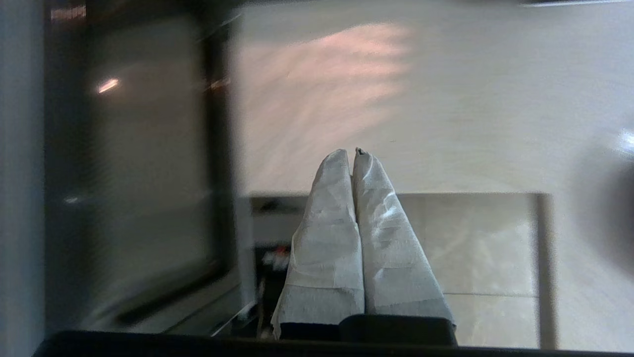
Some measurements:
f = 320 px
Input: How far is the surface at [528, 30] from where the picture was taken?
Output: Approx. 36.9cm.
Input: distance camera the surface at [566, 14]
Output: Approx. 36.4cm.
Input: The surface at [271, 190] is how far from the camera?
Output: Approx. 40.6cm.
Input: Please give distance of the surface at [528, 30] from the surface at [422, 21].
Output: Approx. 12.1cm.
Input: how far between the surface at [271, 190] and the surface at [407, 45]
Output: Approx. 24.3cm.
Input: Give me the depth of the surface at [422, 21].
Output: Approx. 38.3cm.
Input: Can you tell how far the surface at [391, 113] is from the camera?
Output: Approx. 38.8cm.
